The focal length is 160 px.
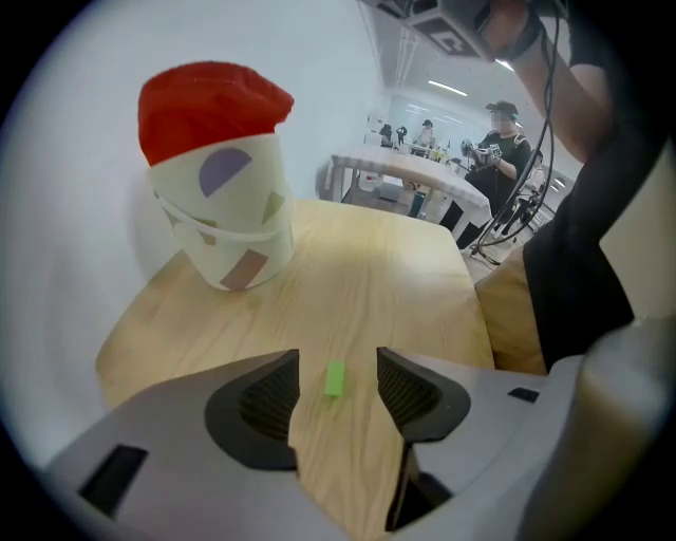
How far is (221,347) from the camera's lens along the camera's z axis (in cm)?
16.1

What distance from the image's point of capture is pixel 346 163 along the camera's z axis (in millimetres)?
857

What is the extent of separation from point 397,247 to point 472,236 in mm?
1130

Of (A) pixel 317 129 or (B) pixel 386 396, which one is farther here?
(A) pixel 317 129

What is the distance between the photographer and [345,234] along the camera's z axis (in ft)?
1.09

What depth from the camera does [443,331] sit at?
188mm

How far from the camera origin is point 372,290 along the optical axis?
23.3 cm

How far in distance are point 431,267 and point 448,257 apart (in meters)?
0.07

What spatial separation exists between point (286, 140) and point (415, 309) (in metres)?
0.75

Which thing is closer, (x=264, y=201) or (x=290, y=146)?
(x=264, y=201)

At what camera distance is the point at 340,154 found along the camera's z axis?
2.841 ft

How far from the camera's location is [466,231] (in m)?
0.97

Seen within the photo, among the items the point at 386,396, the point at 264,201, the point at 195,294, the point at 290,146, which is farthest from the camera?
the point at 290,146

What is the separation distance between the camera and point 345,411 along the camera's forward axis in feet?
0.41

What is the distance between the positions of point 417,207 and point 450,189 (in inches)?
50.89

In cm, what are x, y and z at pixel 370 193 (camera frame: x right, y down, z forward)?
(57.5, -127.4, 246.1)

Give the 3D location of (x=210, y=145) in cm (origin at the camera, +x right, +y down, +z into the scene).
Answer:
(-10.8, -10.8, 9.5)

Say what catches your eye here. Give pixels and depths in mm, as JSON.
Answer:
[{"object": "white desk", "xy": [425, 172], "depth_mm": 814}, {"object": "small green block", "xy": [335, 378], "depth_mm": 125}, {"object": "container", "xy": [222, 200], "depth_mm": 130}]
